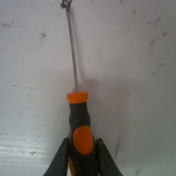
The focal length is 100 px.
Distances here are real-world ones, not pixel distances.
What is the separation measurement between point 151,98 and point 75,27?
10.3cm

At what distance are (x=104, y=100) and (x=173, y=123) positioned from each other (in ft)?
0.260

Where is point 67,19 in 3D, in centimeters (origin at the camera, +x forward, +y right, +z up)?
(9.3, -2.0, 6.2)

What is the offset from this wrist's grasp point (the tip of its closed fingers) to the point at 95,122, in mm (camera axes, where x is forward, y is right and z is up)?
(6, 14, 16)

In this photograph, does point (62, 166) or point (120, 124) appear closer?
point (62, 166)

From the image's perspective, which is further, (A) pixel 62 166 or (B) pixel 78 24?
(B) pixel 78 24

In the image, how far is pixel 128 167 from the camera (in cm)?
10.7

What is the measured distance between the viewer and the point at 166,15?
0.351 ft

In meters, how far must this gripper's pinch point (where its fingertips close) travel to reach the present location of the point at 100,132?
0.021

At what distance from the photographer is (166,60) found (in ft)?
0.353

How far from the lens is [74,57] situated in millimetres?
95

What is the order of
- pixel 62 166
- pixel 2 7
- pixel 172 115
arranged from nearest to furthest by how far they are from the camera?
pixel 62 166 < pixel 2 7 < pixel 172 115

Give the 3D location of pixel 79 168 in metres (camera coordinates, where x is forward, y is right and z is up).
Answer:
(0.074, -0.006, -0.056)

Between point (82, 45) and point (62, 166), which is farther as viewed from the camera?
point (82, 45)

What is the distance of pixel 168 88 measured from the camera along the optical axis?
0.109m

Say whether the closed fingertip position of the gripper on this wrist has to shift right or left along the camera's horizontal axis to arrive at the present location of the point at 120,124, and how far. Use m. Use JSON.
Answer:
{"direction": "right", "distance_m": 0.039}

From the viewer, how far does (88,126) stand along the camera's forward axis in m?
0.083

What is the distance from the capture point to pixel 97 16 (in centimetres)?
9.7

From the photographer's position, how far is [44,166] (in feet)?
0.310

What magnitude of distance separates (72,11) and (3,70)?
0.274 ft

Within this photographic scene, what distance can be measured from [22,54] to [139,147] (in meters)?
0.145

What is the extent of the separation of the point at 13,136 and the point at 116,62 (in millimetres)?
119

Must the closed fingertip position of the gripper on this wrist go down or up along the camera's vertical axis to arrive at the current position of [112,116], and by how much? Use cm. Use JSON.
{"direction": "up", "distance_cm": 2.2}

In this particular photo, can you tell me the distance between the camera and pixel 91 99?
0.099 metres

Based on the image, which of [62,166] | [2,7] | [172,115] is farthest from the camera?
[172,115]

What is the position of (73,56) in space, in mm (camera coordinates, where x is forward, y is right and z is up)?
(95, -14, 29)

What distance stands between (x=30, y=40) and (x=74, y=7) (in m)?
0.051
